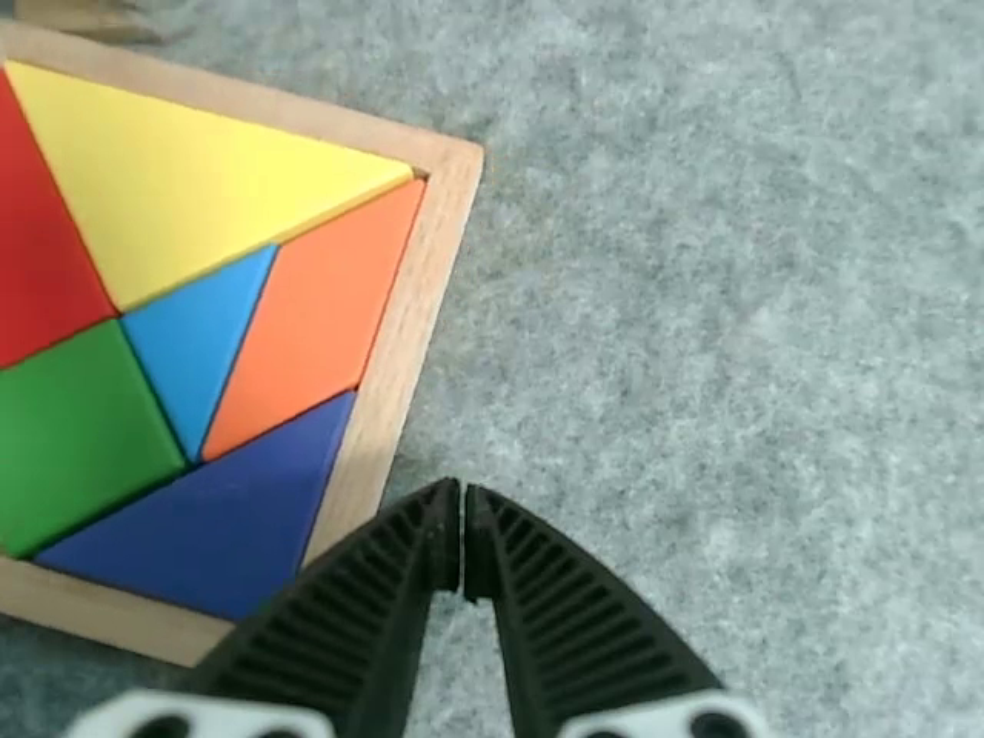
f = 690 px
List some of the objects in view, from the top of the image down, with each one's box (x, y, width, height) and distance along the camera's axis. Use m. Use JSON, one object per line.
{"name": "wooden puzzle tray", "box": [0, 23, 483, 641], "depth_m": 0.145}
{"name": "yellow triangle block", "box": [6, 62, 406, 249], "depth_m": 0.149}
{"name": "red triangle block", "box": [0, 69, 115, 300], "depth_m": 0.142}
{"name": "orange parallelogram block", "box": [203, 180, 221, 281], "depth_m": 0.143}
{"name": "light blue triangle block", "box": [121, 246, 156, 215], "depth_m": 0.142}
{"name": "green square block", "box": [0, 320, 186, 238], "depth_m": 0.136}
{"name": "dark blue triangle block", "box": [35, 392, 320, 228], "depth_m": 0.133}

